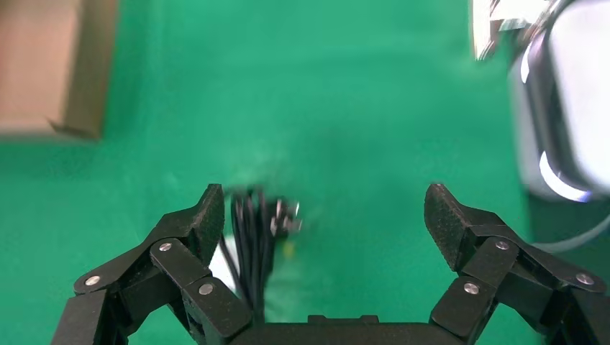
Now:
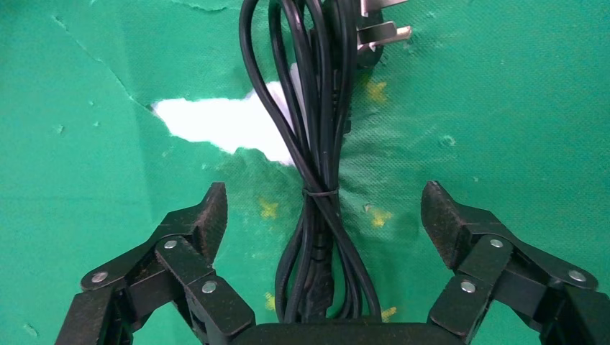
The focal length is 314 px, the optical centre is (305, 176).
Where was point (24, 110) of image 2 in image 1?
[60, 241]
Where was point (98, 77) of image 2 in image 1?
[121, 226]
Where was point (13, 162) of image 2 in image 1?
[36, 277]
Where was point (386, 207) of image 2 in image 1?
hidden
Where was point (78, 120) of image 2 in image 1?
[98, 252]
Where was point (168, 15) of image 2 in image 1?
[176, 196]
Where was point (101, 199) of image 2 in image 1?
hidden
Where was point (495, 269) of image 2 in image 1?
on the gripper
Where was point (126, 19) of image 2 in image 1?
[149, 194]
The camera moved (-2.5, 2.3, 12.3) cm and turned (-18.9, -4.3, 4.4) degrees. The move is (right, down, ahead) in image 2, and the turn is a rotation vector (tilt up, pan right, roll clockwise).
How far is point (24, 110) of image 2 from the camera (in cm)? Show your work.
In image 1: (60, 241)
Lens distortion: small
With the camera's turn undone = (60, 241) rotated by (18.9, 4.3, -4.4) degrees = (102, 152)
Disparity in x = 102 - 24 = 78 px
Pixels from centre = 102 - 305 = -203 px
Depth = (focal length × move right - pixels from centre × move ahead) / disparity = (314 × (-2.5) - (-203) × 12.3) / 78 = (-785 - (-2496.9)) / 78 = 1711.9 / 78 = 21.9 cm
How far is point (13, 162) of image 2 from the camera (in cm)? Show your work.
In image 1: (36, 277)
Lens distortion: small
With the camera's turn undone = (36, 277) rotated by (18.9, 4.3, -4.4) degrees = (91, 185)
Disparity in x = 91 - 13 = 78 px
Pixels from centre = 91 - 305 = -214 px
Depth = (focal length × move right - pixels from centre × move ahead) / disparity = (314 × (-2.5) - (-214) × 12.3) / 78 = (-785 - (-2632.2)) / 78 = 1847.2 / 78 = 23.7 cm
